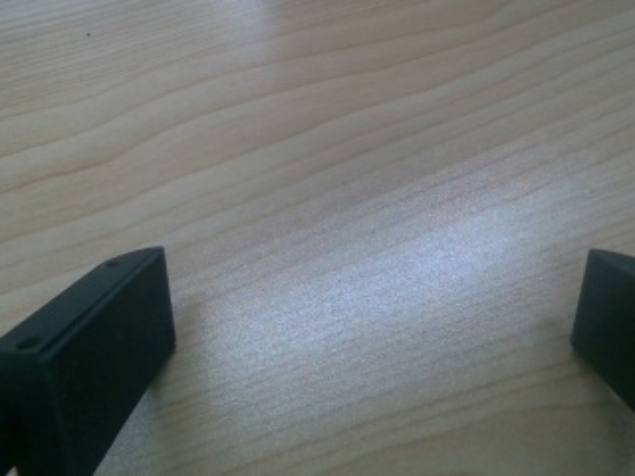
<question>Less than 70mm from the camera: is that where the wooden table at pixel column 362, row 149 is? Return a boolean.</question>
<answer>False</answer>
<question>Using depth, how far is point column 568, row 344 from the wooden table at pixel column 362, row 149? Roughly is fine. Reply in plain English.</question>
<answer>Around 73mm.</answer>
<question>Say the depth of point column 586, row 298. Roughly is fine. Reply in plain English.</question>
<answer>83mm, roughly.</answer>
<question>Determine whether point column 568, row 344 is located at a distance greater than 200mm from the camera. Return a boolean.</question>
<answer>False</answer>
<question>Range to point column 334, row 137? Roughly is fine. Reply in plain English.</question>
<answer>127mm, roughly.</answer>
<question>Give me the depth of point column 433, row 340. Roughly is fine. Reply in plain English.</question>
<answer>Estimated at 100mm.</answer>
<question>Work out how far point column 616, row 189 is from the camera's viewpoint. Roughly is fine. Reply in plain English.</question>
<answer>It's about 116mm away.</answer>
